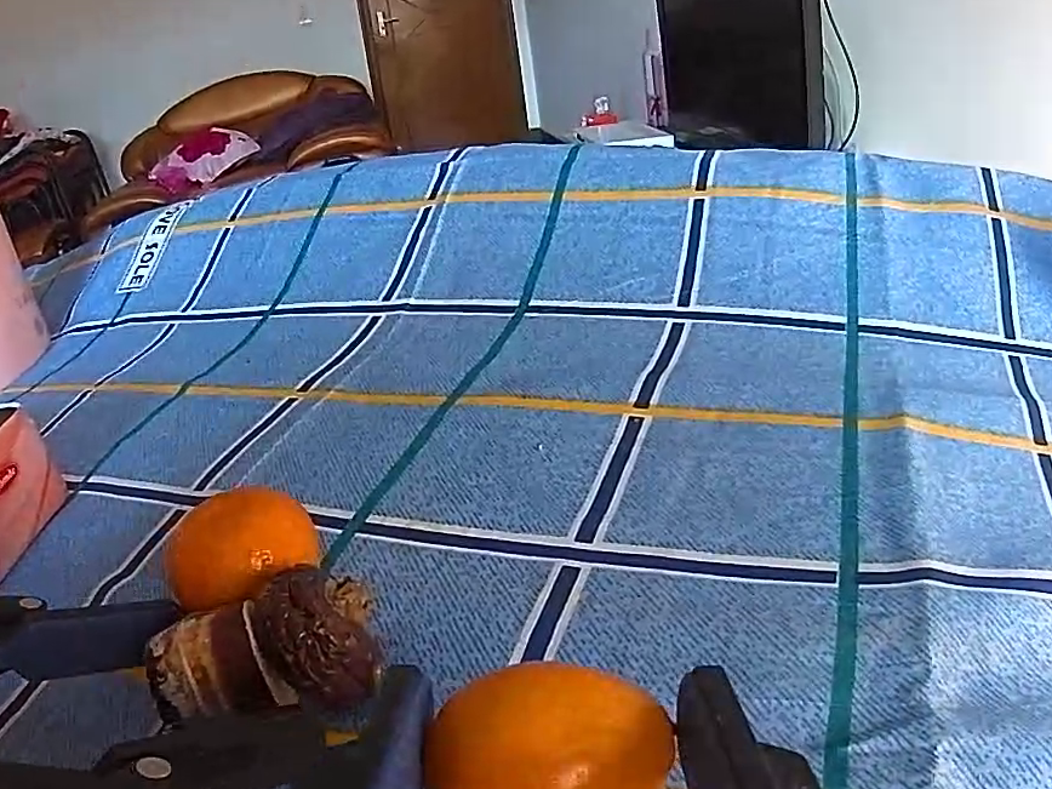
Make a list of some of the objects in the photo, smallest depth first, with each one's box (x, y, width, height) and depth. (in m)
1. pink pillow: [148, 126, 111, 72]; 2.973 m
2. brown leather sofa: [16, 70, 380, 194]; 3.164 m

